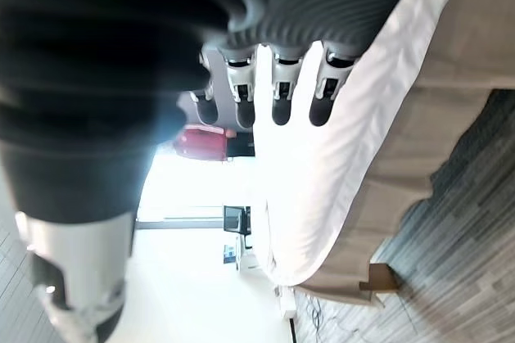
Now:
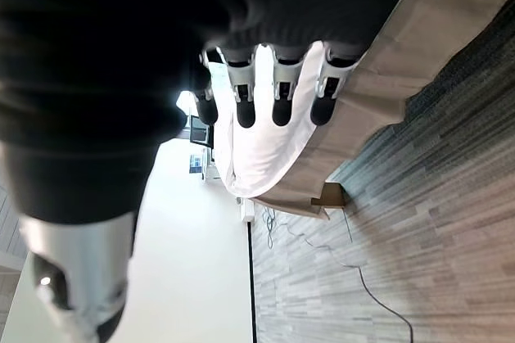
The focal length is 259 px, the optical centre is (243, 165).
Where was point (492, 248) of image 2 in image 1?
out of view
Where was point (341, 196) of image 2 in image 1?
[391, 278]
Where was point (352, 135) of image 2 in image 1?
[387, 212]
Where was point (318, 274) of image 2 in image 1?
out of view
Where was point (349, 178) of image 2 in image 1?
[395, 257]
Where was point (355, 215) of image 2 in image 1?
[413, 300]
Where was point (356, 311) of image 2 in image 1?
out of view
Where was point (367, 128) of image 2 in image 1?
[399, 204]
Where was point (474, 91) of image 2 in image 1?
[495, 159]
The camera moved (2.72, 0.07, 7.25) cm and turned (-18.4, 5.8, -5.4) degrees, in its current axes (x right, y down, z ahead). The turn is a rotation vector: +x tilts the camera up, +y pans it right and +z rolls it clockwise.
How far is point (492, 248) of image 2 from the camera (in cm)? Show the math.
Same point in image 1: out of view, so can't triangulate
Estimated depth ≈ 64.2 cm
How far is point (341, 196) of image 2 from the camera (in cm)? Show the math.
Same point in image 1: (391, 278)
Lens distortion: small
Without the rotation = (391, 278) rotated by (18.4, -5.8, 5.4) degrees = (341, 196)
Parallax in x = 341 - 341 = 0 px, too small to triangulate
Estimated depth ≈ 120.2 cm
